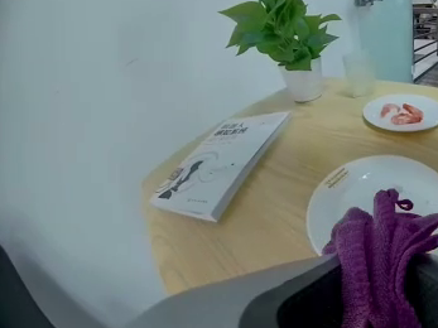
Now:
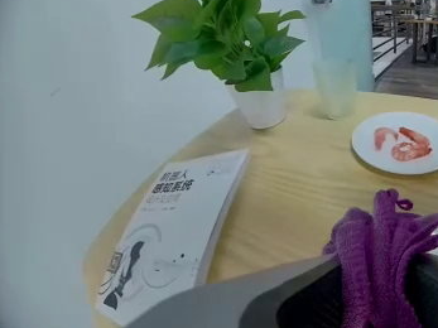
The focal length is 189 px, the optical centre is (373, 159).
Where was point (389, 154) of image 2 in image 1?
[389, 120]
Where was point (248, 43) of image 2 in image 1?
[296, 37]
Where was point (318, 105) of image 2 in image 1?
[347, 88]
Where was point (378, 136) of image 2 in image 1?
[384, 109]
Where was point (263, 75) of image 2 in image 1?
[305, 60]
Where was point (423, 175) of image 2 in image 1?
[410, 133]
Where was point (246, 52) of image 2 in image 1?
[295, 43]
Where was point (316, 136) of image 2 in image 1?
[340, 108]
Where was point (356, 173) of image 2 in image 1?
[363, 130]
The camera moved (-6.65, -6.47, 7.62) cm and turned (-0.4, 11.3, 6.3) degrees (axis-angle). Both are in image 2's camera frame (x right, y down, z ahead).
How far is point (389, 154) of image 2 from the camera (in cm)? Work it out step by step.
In image 1: (389, 120)
Lens distortion: small
With the camera's turn undone = (389, 120) rotated by (0.4, -11.3, -6.3) degrees = (347, 119)
Parallax in x = 347 - 389 = -42 px
Pixels from centre = 347 - 373 = -26 px
Depth = (focal length * move right - pixels from centre * move ahead) / parallax = (189 * (-6.65) - (-26) * 7.62) / (-42) = (-1256.85 - (-198.12)) / (-42) = -1058.73 / (-42) = 25.2 cm
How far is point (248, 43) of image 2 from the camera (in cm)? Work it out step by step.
In image 1: (296, 37)
Lens distortion: too large to triangulate
Depth by eye ≈ 24.5 cm
